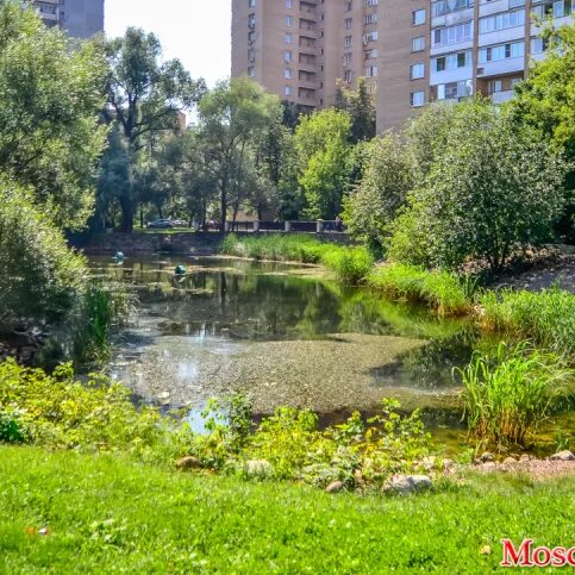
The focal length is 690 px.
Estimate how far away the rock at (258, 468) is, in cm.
786.7
